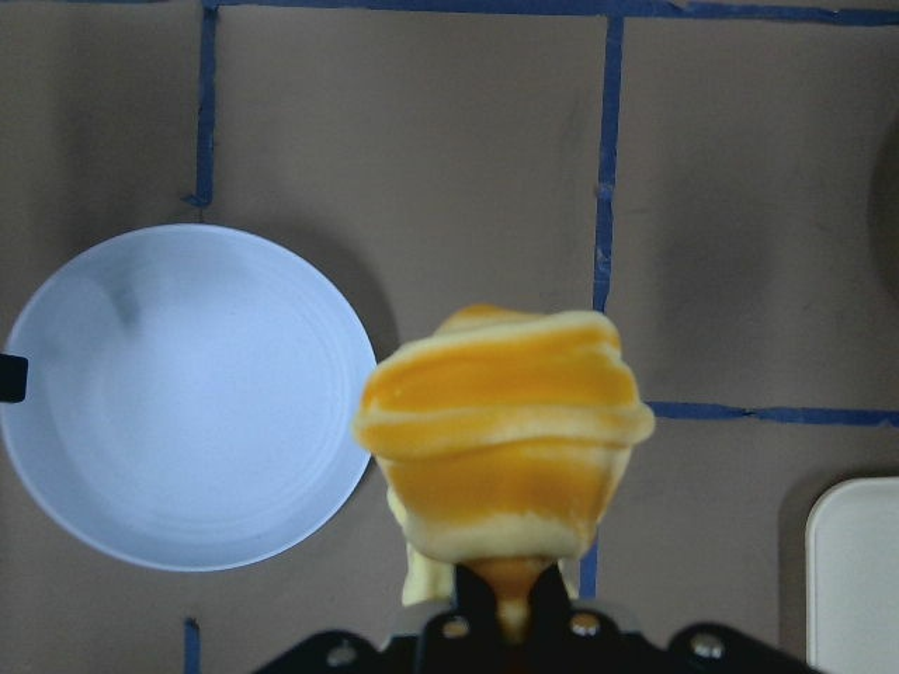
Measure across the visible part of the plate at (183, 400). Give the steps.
True span ≈ 20.9 cm
Opposite edges: (176, 570), (197, 225)
Span in the image = sqrt((197 - 176)^2 + (570 - 225)^2) = 346 px
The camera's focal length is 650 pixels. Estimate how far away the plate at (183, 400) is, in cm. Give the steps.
Depth = focal length * true span / span in the image = 650 * 20.9 / 346 = 39.3 cm
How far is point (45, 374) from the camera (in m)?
0.390
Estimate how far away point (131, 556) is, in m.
0.396
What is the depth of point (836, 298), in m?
0.397
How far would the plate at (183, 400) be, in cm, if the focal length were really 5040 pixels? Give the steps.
Depth = focal length * true span / span in the image = 5040 * 20.9 / 346 = 304.4 cm
